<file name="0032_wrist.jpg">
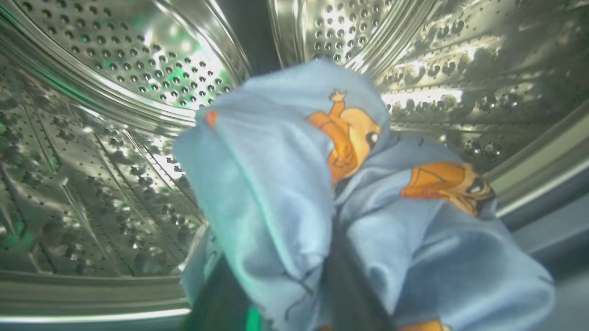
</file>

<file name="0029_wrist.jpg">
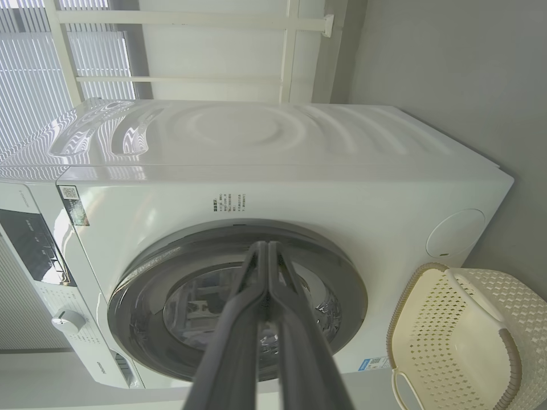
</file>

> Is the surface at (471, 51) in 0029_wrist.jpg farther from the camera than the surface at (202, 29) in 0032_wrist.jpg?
yes
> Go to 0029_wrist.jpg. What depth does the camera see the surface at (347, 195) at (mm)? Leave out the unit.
433
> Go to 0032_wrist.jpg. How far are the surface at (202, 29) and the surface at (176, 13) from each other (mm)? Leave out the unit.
31
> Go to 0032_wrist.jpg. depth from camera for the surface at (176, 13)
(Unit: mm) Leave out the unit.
239
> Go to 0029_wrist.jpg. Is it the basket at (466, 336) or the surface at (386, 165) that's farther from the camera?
basket at (466, 336)
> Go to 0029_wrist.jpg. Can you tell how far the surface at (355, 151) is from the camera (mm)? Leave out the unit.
526
